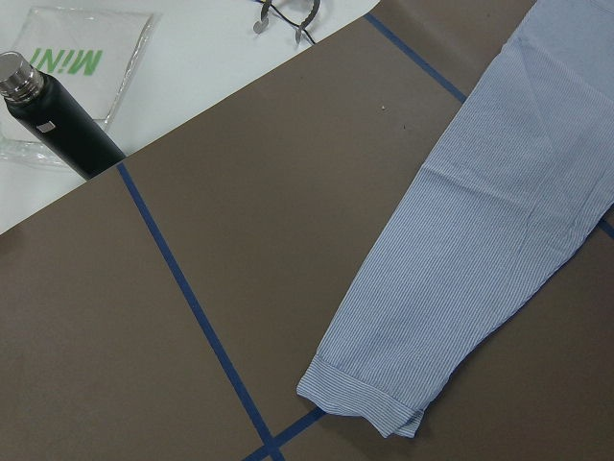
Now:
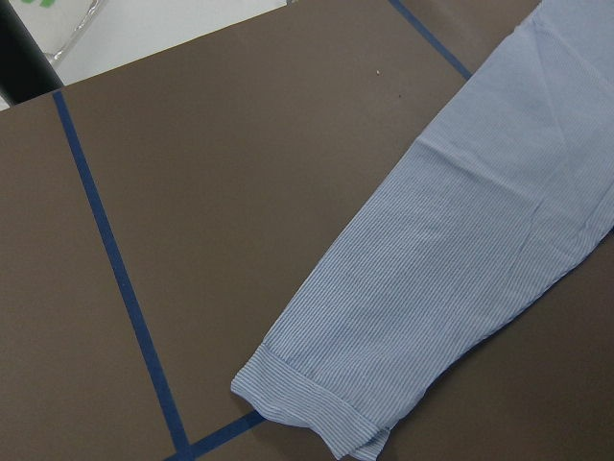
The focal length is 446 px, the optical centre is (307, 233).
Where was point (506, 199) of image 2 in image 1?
[503, 209]
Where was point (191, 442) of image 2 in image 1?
[273, 435]
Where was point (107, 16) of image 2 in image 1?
[143, 76]
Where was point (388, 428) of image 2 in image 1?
[421, 410]
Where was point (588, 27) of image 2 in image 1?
[569, 34]
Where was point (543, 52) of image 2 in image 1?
[528, 65]
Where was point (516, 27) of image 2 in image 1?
[503, 46]
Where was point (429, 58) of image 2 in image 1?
[426, 86]
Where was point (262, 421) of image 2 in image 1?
[324, 414]
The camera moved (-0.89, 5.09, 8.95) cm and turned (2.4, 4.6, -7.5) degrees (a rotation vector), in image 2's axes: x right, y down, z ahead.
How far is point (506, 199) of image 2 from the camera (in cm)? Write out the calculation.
Match in image 1: (503, 209)
Lens distortion: small
Without the rotation = (503, 209) rotated by (-2.4, -4.6, 7.5) degrees = (462, 251)
Disparity in y = 251 - 199 = 52 px
Pixels from centre = 251 - 233 = 18 px
Depth = (focal length · move down - pixels from centre · move ahead) / disparity = (446 · 5.09 - 18 · 8.95) / 52 = (2270.14 - 161.1) / 52 = 2109.04 / 52 = 40.6 cm
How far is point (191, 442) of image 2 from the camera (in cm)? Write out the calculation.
Match in image 1: (273, 435)
Lens distortion: small
Without the rotation = (273, 435) rotated by (-2.4, -4.6, 7.5) degrees = (207, 452)
Disparity in x = 207 - 191 = 16 px
Pixels from centre = 207 - 307 = -100 px
Depth = (focal length · move right - pixels from centre · move ahead) / disparity = (446 · (-0.89) - (-100) · 8.95) / 16 = (-396.94 - (-895)) / 16 = 498.06 / 16 = 31.1 cm
